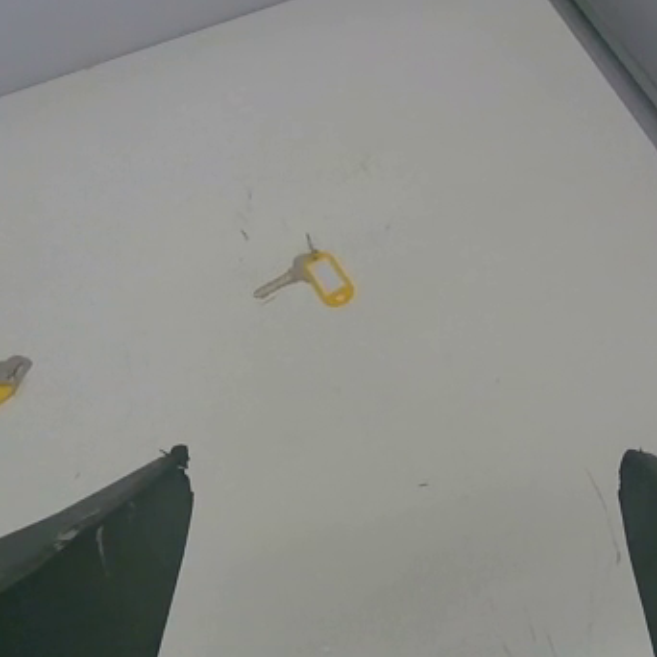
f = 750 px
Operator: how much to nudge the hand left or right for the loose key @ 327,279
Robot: 5.3 centimeters to the left
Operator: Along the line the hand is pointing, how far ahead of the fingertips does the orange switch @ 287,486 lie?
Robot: orange switch not found
